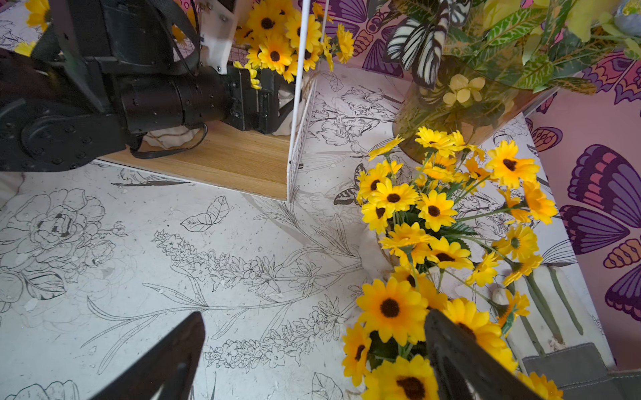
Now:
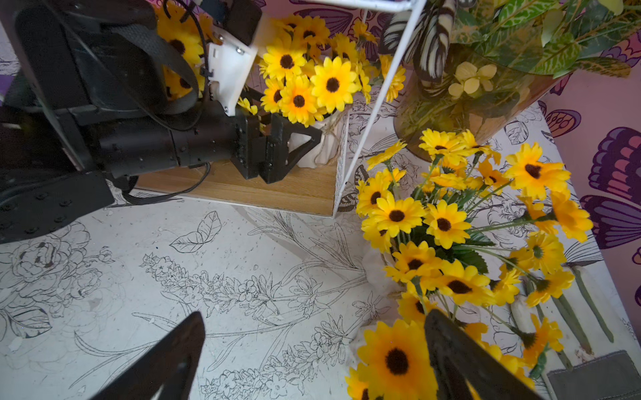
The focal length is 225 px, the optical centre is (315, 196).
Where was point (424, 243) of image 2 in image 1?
[416, 224]
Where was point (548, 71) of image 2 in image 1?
[529, 86]
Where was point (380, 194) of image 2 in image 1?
[379, 181]
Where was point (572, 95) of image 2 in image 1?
[555, 115]
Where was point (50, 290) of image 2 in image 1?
[65, 257]
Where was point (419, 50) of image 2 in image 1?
[417, 60]
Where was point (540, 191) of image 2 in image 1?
[514, 181]
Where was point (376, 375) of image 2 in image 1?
[371, 317]
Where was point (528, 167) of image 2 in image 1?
[505, 161]
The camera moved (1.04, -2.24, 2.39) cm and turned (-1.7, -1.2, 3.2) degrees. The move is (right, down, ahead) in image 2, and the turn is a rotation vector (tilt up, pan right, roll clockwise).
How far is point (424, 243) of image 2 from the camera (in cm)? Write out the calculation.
Match in image 1: (416, 224)
Lens distortion: small
Without the rotation = (416, 224) rotated by (1.7, 1.2, -3.2) degrees = (423, 212)
Shift in y = 212 - 243 = -31 px
Pixels from centre = 212 - 196 = 16 px
Depth = (focal length · move down - pixels from centre · move ahead) / shift = (225 · (-2.24) - 16 · 2.39) / (-31) = (-504 - 38.24) / (-31) = -542.24 / (-31) = 17.5 cm
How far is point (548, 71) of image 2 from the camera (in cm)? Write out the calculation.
Match in image 1: (529, 86)
Lens distortion: small, but non-square pixels can throw off triangulation
Estimated depth ≈ 21.6 cm
